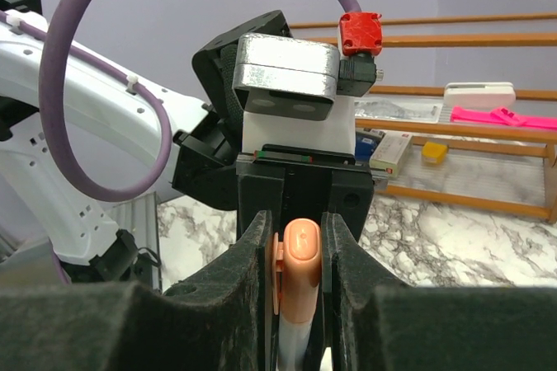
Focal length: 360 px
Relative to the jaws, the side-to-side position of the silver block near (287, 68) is 0.004 m to the left.
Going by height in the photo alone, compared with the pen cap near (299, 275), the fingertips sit higher.
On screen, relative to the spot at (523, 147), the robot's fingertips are lower.
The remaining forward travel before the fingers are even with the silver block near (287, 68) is 0.038 m.
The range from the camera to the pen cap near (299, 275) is 0.119 m.
